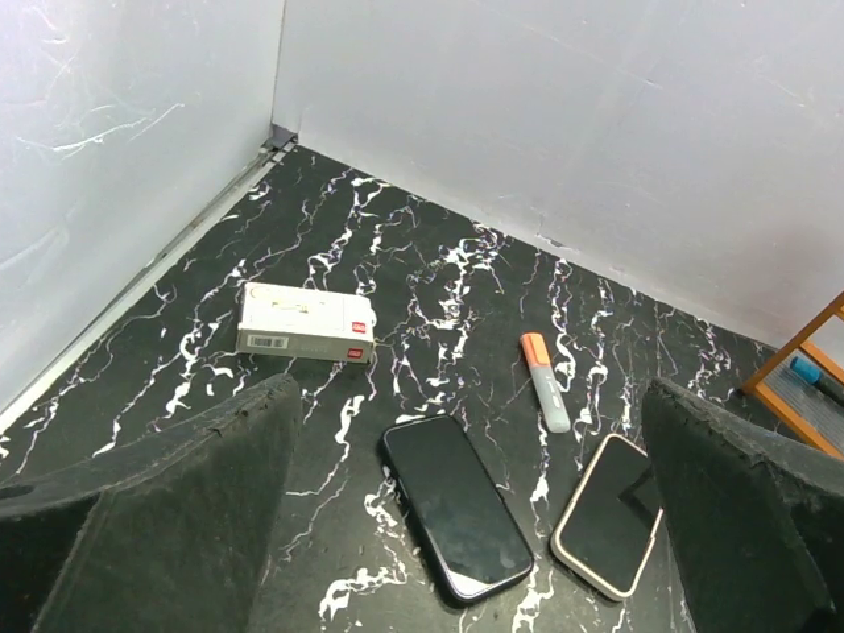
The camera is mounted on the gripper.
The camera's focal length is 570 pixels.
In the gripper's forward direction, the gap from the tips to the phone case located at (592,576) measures 48 mm.
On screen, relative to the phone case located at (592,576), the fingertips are higher.
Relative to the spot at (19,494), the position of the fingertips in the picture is higher.
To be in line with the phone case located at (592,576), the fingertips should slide 91 mm to the right.
